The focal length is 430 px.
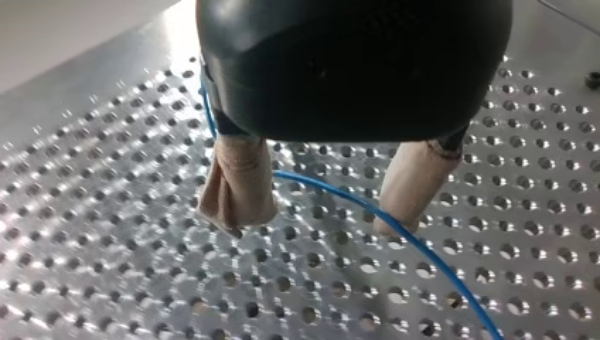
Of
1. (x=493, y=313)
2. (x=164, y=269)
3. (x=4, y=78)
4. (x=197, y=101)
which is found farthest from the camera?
(x=4, y=78)

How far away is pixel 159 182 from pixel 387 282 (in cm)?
14.3

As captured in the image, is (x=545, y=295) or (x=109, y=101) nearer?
(x=545, y=295)

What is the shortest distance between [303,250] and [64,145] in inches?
6.64

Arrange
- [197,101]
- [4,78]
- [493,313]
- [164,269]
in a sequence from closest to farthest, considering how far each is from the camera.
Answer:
[493,313], [164,269], [197,101], [4,78]

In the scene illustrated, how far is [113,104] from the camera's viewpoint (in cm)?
29.0

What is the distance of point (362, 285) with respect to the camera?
21.7 cm

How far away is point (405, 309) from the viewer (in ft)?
0.69

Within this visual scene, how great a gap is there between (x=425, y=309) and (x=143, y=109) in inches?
8.36

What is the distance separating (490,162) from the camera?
0.830 feet

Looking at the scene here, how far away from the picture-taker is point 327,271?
22.2cm

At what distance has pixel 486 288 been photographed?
213mm

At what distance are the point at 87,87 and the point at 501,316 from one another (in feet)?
0.96

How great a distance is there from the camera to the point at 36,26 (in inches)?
13.26

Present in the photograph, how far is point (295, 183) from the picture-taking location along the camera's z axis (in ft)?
0.82

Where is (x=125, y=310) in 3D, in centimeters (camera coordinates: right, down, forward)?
(-9.0, 6.4, 21.7)

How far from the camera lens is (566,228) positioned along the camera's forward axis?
0.745ft

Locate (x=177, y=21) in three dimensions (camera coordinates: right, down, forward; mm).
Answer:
(-98, -124, 331)

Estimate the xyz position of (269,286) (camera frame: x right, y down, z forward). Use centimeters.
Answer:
(-1.8, 5.3, 21.9)

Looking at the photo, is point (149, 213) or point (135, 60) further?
point (135, 60)

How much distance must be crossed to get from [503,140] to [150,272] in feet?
0.70

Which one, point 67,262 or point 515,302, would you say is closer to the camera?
point 515,302

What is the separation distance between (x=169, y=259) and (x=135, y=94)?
0.13 m
